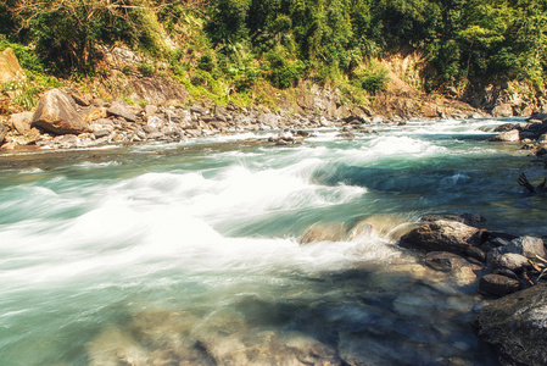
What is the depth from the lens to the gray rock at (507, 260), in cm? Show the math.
Edges: (486, 259), (529, 263)
Physical span parallel to the image plane ≈ 38.7 cm
Span in pixels = √((529 - 486)² + (263 - 259)²) = 43 px
Focal length ≈ 320 px
Distance = focal length · physical span / span in pixels = 320 · 38.7 / 43 = 288.0 cm
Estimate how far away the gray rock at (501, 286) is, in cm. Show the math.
Edges: (478, 281), (519, 288)
Physical span parallel to the image plane ≈ 33.8 cm
Span in pixels = √((519 - 478)² + (288 - 281)²) = 42 px
Distance = focal length · physical span / span in pixels = 320 · 33.8 / 42 = 257.5 cm
